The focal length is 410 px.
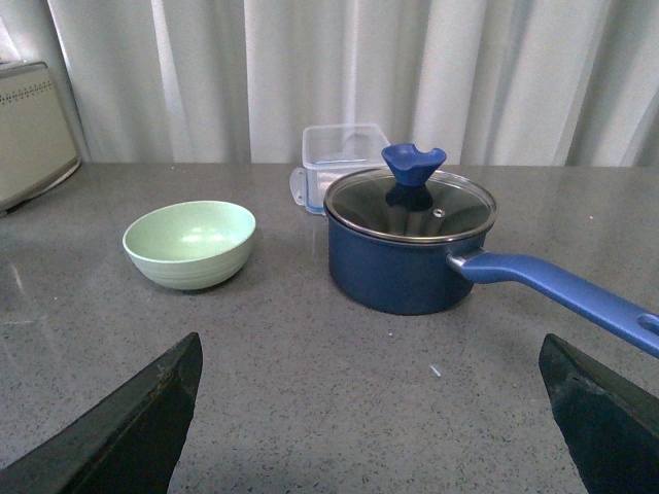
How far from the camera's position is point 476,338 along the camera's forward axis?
14.64 inches

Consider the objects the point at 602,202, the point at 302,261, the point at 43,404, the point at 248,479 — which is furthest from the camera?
the point at 602,202

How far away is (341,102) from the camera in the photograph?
723 millimetres

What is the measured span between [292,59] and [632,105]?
0.591 metres

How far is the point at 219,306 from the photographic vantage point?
0.409 meters

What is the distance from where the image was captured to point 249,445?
281 mm

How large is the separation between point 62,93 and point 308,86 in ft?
1.416

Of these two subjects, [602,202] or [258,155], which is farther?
[258,155]

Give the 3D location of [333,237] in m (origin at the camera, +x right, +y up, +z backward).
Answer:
(0.003, 0.015, -0.411)

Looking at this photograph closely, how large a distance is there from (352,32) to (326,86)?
0.096 m

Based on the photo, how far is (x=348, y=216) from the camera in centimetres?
38.3

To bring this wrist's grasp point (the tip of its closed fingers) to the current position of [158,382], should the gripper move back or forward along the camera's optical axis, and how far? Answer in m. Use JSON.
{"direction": "back", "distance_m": 0.022}

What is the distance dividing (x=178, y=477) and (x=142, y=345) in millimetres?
136

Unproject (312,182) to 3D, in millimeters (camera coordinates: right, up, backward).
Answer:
(-24, 97, -571)

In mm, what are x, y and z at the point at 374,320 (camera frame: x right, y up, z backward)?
(42, -65, -392)

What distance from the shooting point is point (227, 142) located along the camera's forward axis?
76.8 cm

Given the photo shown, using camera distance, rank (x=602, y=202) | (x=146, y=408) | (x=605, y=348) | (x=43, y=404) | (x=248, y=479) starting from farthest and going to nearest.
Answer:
(x=602, y=202)
(x=605, y=348)
(x=43, y=404)
(x=248, y=479)
(x=146, y=408)

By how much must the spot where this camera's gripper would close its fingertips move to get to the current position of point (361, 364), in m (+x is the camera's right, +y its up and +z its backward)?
(0.019, -0.072, -0.243)

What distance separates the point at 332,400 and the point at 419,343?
10.0cm

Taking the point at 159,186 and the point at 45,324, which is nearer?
the point at 45,324

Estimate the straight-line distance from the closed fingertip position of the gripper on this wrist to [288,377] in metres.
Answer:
0.248

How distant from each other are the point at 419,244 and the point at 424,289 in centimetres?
5.2

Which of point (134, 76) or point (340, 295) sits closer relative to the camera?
point (340, 295)

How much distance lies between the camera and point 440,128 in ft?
2.376

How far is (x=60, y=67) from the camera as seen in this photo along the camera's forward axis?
0.691 m

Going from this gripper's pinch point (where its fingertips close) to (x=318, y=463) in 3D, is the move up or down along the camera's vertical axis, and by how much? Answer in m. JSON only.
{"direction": "down", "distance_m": 0.117}

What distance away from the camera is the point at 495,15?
2.122ft
